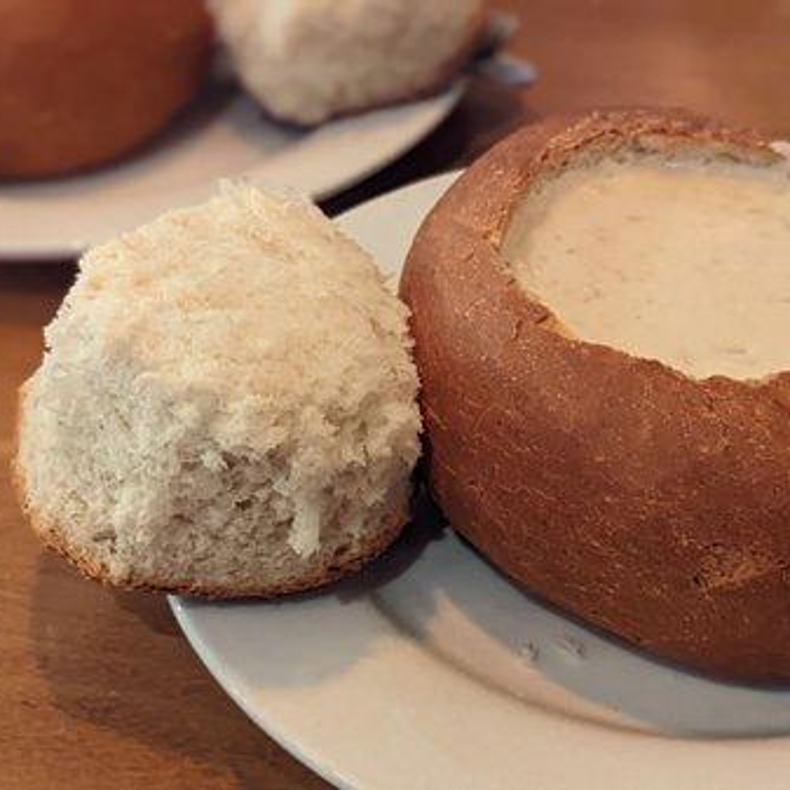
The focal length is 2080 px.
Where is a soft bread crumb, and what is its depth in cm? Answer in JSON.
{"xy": [223, 404], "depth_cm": 43.9}
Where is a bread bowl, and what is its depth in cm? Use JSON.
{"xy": [702, 432], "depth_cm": 43.8}
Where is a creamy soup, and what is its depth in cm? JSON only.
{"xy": [709, 259], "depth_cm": 48.6}
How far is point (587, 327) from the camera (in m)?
0.465
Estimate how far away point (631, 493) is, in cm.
44.2
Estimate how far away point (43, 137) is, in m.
0.652
